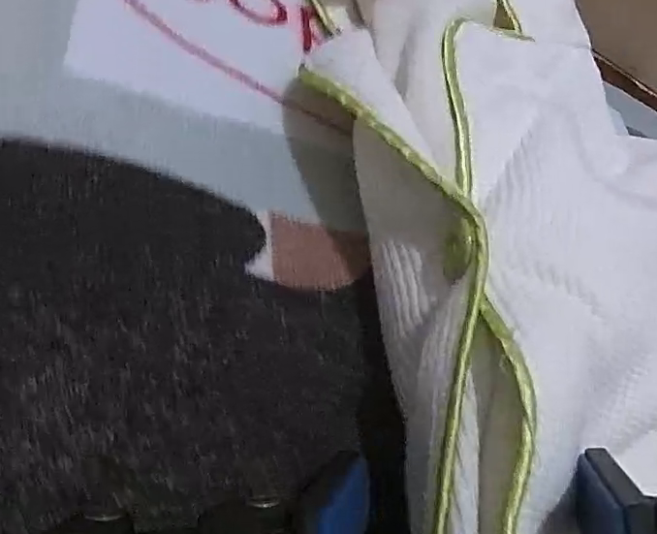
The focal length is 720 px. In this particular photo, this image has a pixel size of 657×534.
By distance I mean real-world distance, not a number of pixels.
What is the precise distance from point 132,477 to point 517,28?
0.620ft

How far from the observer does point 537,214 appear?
17.6cm

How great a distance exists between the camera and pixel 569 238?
176 millimetres

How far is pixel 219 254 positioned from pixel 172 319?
0.080 ft

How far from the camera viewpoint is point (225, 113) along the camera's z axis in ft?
0.67

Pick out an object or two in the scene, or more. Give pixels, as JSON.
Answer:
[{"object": "white garment", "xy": [611, 282]}]

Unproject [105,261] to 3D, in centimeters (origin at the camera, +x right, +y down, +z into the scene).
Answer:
(-5.1, -0.2, 16.0)

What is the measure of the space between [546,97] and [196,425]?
5.31 inches

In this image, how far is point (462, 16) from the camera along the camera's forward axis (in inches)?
8.49

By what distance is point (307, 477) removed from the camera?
160 millimetres

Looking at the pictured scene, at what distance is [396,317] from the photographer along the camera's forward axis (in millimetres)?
166

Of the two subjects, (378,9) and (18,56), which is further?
(378,9)

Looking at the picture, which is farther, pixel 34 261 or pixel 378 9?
pixel 378 9

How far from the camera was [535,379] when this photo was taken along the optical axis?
15.0 centimetres

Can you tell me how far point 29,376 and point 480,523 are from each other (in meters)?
0.10

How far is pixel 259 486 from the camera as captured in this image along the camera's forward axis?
152mm

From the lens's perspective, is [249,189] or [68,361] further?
[249,189]

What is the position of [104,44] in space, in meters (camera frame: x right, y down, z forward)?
(-0.065, -0.063, 0.192)
